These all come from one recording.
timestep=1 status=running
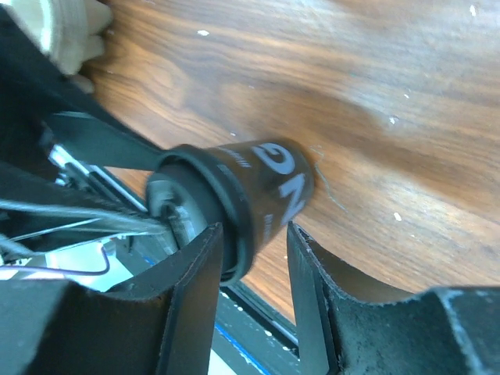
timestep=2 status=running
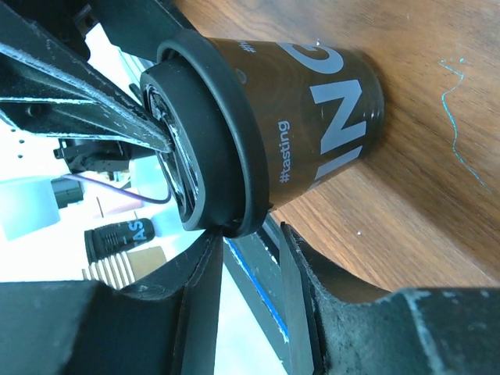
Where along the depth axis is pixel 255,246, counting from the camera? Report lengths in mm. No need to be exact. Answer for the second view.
331 mm.

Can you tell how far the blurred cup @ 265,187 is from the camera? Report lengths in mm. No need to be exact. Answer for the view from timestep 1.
178 mm.

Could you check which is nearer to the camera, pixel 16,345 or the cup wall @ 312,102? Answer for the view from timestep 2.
Pixel 16,345.

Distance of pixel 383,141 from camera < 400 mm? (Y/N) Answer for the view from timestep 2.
Y.

